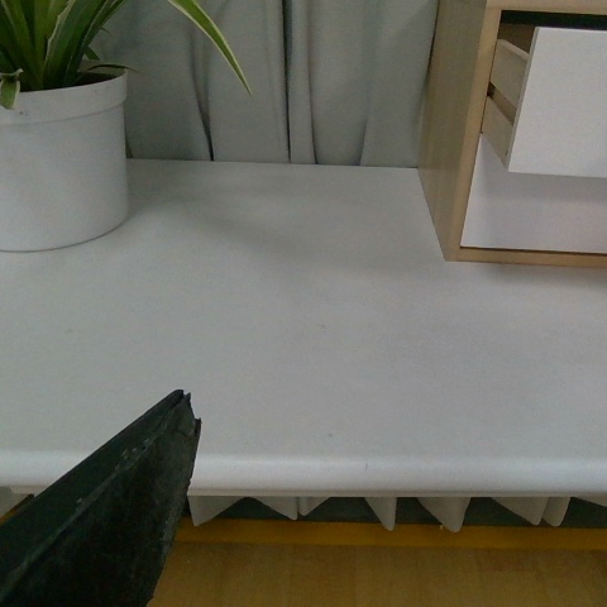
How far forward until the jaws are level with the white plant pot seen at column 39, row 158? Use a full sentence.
Counting only the direction the gripper points, the white plant pot seen at column 39, row 158 is ahead of the jaw tips by 325 millimetres.
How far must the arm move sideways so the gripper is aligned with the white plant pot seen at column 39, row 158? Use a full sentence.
Centering the tool tip on the white plant pot seen at column 39, row 158 calls for a sideways translation of 254 millimetres left.
